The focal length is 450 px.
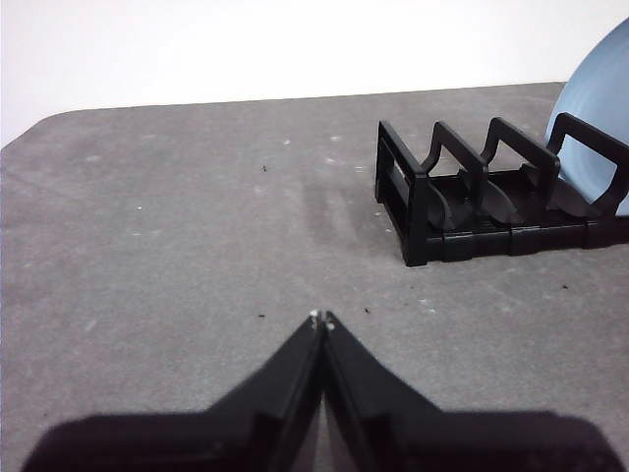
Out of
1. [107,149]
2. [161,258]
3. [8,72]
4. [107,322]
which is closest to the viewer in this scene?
[107,322]

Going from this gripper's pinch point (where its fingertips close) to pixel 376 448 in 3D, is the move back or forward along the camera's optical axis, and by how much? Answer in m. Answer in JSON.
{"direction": "back", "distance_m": 0.069}

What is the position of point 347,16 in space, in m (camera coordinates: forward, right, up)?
(0.695, 0.039, 0.342)

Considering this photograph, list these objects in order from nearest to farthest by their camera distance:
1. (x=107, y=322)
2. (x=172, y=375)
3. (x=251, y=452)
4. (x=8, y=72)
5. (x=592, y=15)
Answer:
1. (x=251, y=452)
2. (x=172, y=375)
3. (x=107, y=322)
4. (x=8, y=72)
5. (x=592, y=15)

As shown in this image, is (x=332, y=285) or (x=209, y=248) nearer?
(x=332, y=285)

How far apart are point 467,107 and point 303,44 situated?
27.4 cm

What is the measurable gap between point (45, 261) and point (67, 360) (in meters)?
0.124

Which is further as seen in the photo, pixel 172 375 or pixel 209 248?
pixel 209 248

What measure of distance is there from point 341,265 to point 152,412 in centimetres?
16.8

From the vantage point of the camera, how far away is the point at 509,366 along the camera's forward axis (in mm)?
264

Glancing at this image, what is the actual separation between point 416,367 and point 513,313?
8.6 centimetres

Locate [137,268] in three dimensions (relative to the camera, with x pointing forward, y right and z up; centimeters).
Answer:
(35.1, -14.5, -2.5)

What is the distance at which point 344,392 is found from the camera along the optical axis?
0.283 feet

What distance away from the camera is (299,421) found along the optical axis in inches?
3.52

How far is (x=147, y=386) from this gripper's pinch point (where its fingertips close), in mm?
170

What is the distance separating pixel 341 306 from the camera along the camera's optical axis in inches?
12.27

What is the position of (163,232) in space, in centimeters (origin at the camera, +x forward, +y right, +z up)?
(39.6, -14.0, 0.4)

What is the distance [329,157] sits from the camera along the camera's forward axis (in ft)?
1.748

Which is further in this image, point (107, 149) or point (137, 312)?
point (107, 149)

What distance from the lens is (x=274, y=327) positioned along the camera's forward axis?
295 millimetres

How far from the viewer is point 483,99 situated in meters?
0.706

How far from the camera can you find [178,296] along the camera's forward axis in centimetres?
32.2

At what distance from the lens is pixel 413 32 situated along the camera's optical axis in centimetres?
71.8

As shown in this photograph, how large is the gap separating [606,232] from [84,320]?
39.6cm

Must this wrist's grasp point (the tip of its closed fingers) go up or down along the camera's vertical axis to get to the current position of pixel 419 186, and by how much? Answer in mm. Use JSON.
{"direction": "up", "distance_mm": 62}

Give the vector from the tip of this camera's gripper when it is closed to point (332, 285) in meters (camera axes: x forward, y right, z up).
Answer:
(0.198, 0.008, -0.010)

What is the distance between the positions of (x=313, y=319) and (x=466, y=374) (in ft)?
0.566
